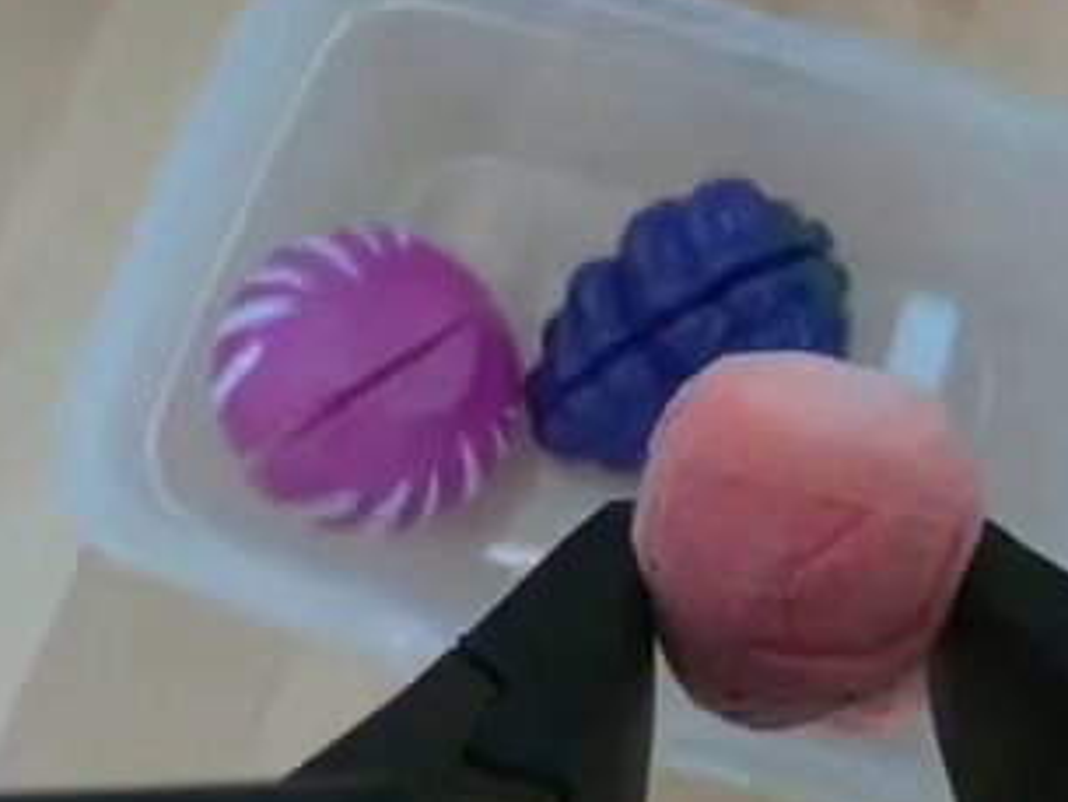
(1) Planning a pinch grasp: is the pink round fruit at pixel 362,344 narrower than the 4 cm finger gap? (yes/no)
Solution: No
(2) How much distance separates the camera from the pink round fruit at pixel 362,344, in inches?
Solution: ~7 in
